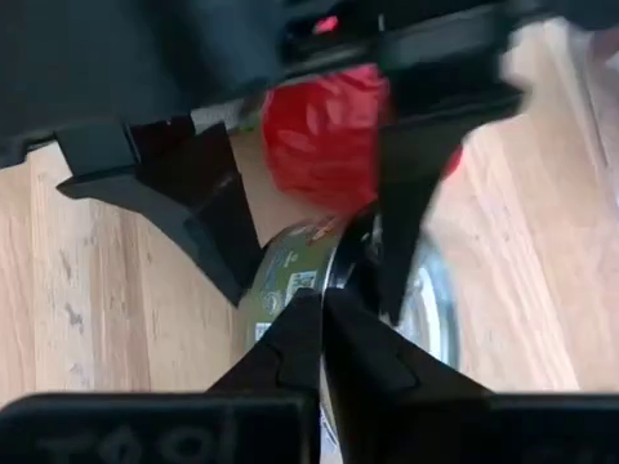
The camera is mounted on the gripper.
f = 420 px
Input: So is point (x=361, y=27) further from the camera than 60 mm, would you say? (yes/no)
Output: yes
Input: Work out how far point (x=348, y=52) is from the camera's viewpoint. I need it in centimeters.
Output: 8.2
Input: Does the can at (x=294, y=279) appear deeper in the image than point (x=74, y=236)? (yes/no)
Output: no
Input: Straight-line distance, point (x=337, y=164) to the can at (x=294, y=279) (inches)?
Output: 1.9
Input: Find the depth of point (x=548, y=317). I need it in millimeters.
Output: 196
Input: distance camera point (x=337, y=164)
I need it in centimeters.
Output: 14.3
